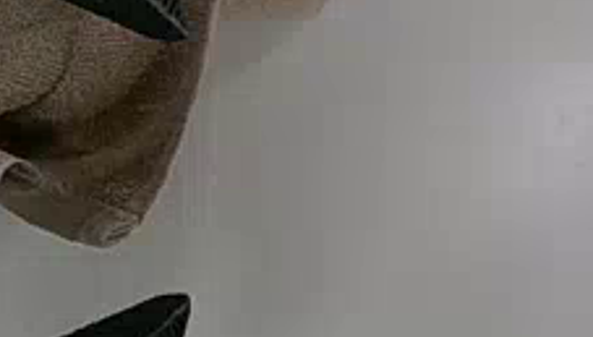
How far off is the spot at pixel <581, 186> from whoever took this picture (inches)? Around 13.4 inches.
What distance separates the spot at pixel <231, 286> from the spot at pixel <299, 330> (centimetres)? Around 3.8 centimetres.
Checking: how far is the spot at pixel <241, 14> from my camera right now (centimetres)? Around 28.8 centimetres.
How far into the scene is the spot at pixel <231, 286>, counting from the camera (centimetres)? Around 26.4 centimetres.
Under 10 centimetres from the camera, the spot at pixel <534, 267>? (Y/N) N.
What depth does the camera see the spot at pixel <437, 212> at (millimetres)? Around 304 millimetres.
